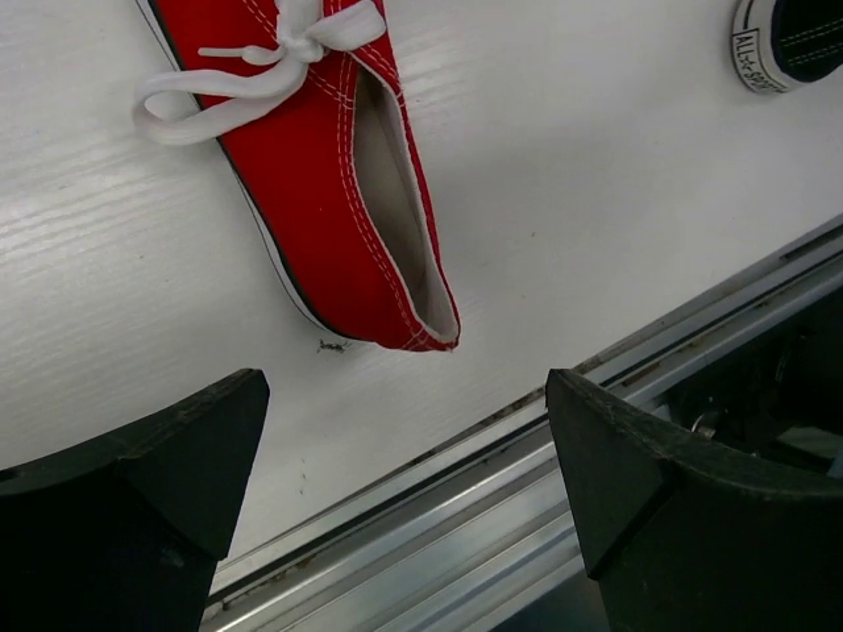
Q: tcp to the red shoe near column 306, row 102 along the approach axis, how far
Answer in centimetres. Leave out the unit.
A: 7.8
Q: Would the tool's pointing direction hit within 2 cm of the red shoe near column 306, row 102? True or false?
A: false
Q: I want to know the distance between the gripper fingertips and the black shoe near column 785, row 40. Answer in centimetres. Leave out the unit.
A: 27.4
